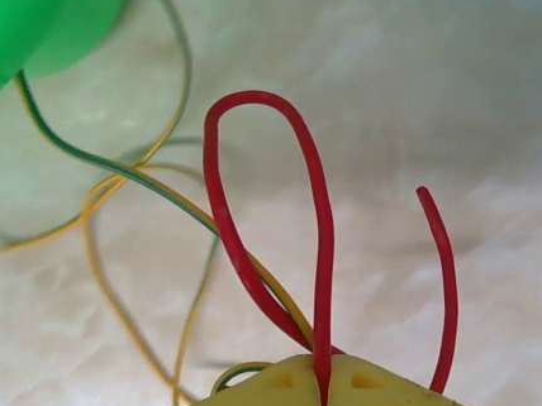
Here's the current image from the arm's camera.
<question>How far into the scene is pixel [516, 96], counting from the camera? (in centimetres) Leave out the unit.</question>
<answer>16</answer>
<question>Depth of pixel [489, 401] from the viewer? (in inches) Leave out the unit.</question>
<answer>7</answer>
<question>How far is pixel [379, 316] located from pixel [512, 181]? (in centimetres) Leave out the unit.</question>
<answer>6</answer>
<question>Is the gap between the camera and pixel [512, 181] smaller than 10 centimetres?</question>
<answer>nope</answer>
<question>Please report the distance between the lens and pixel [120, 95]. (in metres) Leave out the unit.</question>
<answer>0.17</answer>
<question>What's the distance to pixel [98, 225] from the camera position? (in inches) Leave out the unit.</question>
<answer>7</answer>
